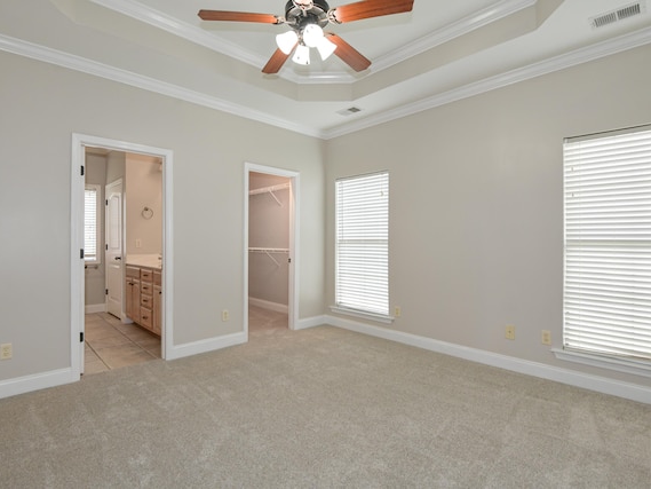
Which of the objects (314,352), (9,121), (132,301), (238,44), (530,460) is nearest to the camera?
(530,460)

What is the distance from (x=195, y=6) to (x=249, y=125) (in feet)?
5.28

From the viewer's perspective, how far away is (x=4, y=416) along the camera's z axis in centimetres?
245

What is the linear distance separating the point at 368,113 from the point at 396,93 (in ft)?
2.22

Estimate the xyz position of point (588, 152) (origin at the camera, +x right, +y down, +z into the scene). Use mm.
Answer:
(2216, -771, 3011)

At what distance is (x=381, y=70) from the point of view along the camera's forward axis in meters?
3.71

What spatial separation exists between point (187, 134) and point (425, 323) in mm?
3378

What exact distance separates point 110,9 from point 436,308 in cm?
406

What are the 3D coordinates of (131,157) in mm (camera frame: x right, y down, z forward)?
(-2859, -1277, 5195)

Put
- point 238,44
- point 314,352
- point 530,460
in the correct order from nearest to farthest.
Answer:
point 530,460
point 238,44
point 314,352

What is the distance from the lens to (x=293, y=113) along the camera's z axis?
174 inches

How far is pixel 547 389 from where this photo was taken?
2.96 meters

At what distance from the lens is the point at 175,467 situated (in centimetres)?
192

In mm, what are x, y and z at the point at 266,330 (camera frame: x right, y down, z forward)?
(-823, 1186, 4899)

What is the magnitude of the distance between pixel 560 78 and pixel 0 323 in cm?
505

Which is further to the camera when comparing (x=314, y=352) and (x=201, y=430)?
(x=314, y=352)

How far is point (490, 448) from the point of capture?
6.97 ft

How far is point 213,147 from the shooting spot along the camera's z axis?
4.04m

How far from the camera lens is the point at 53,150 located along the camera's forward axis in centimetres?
299

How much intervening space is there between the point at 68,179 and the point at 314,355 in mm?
2844

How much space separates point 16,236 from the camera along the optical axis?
2831 millimetres

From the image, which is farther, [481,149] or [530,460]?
[481,149]

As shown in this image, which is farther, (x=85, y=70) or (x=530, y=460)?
(x=85, y=70)
